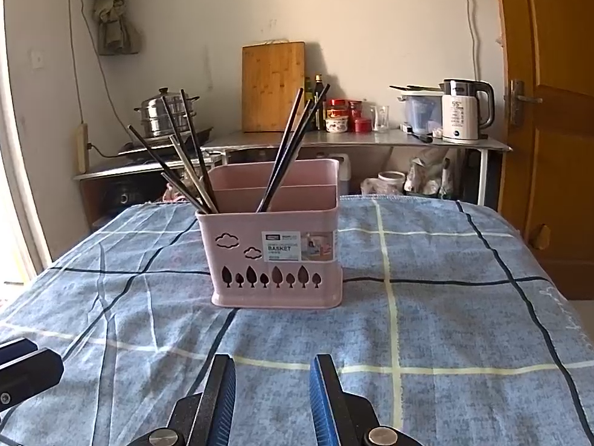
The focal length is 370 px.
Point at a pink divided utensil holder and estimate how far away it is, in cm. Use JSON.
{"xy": [276, 258], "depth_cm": 38.4}
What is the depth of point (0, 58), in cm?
102.3
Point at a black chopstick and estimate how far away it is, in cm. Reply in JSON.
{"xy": [199, 204], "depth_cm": 38.5}
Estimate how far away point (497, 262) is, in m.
0.428
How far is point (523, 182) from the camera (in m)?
1.234
